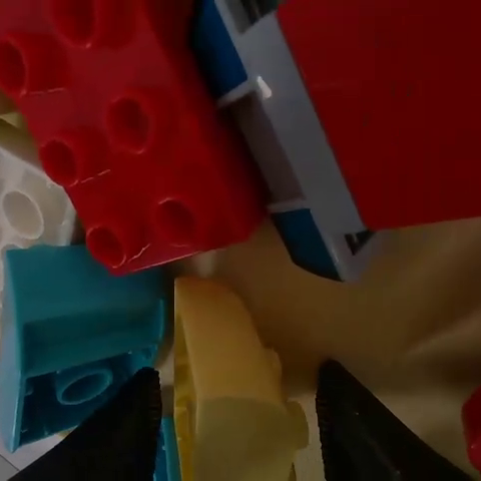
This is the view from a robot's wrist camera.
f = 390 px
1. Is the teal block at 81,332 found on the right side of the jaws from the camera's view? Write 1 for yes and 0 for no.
0
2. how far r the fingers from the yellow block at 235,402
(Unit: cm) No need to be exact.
3 centimetres
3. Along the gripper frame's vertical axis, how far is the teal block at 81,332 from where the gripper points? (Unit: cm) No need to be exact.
2 centimetres up
